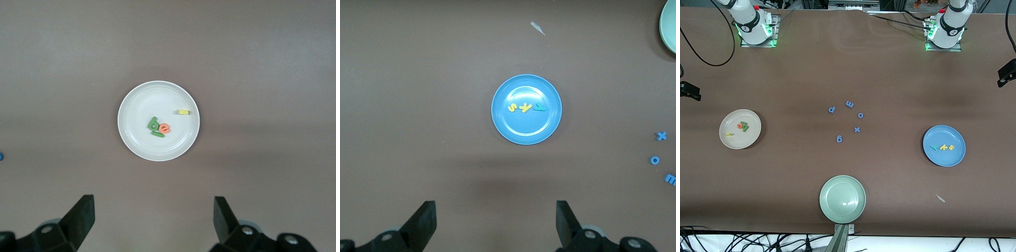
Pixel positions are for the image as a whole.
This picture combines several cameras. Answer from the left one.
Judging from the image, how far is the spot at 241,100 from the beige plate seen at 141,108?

Approx. 24.7 cm

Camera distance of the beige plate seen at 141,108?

Approx. 49.8 cm

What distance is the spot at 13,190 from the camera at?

Approx. 55.3 cm

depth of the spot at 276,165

Approx. 53.7 cm

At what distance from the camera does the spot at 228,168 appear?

Approx. 53.9 cm

